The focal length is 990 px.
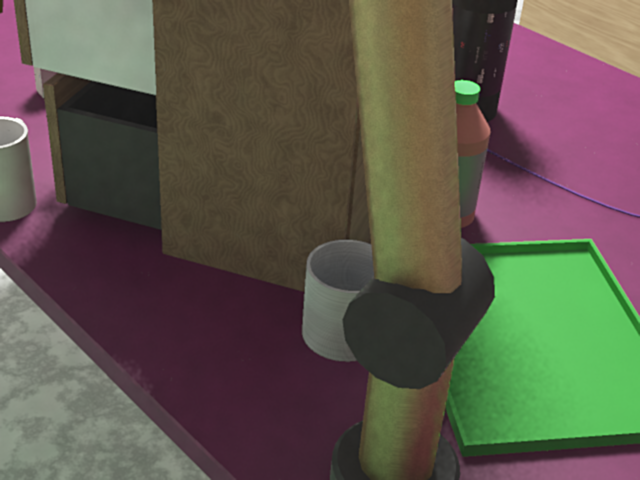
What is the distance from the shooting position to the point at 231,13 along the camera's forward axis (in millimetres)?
854

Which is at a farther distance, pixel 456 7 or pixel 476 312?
pixel 456 7

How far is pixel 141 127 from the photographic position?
98.8 cm

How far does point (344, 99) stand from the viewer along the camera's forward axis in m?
0.863

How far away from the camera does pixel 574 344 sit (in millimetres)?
957

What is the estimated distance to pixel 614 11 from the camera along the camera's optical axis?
2262 mm

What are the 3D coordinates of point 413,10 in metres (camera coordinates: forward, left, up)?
(0.553, -0.052, 0.128)

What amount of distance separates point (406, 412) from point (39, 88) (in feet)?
2.595

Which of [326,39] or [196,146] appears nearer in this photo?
[326,39]

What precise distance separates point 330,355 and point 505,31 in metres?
0.534

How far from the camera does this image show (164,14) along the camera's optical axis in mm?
877

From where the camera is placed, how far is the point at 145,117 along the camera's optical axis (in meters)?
1.192

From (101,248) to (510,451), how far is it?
0.471 meters

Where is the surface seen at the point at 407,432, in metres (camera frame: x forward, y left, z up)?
(0.723, -0.064, -0.141)

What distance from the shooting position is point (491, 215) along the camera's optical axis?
3.720ft

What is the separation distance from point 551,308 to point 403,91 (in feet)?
1.599

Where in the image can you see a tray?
[548,355]

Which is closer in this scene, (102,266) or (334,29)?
(334,29)
